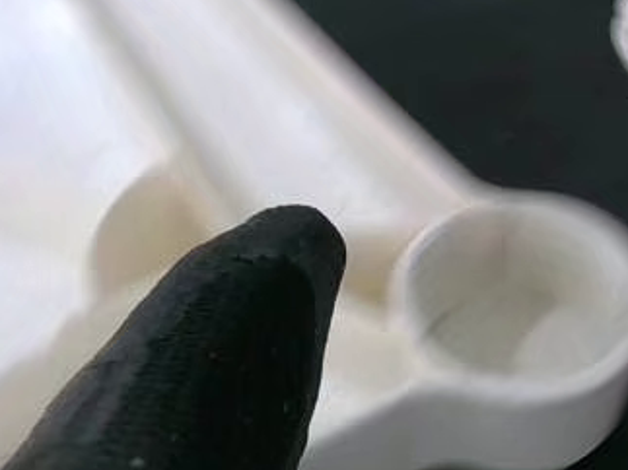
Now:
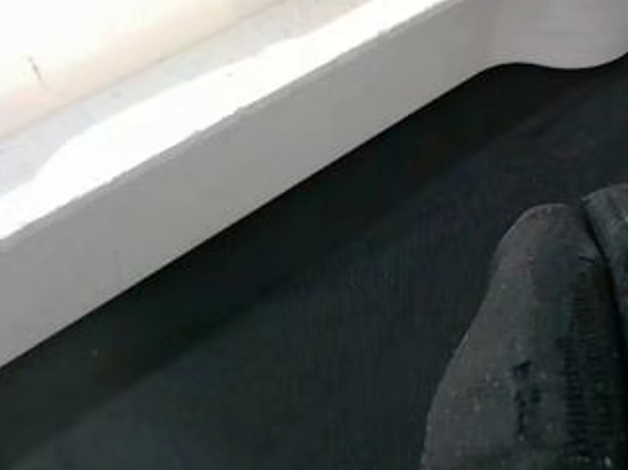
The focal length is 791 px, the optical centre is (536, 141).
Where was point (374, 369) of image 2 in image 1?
out of view
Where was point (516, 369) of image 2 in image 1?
on the gripper
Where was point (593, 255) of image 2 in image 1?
on the gripper
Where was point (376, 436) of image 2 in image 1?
out of view
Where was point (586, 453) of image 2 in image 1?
on the gripper
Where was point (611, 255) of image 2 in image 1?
on the gripper
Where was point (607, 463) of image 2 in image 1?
on the gripper
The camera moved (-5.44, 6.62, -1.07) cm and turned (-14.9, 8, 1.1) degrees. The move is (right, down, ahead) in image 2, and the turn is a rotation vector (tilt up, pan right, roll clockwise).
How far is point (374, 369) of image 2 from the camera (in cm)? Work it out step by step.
Same point in image 1: out of view, so can't triangulate
Estimated depth ≈ 20.4 cm
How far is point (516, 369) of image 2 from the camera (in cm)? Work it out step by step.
Same point in image 1: it moves with the camera, so can't triangulate
Estimated depth ≈ 6.5 cm
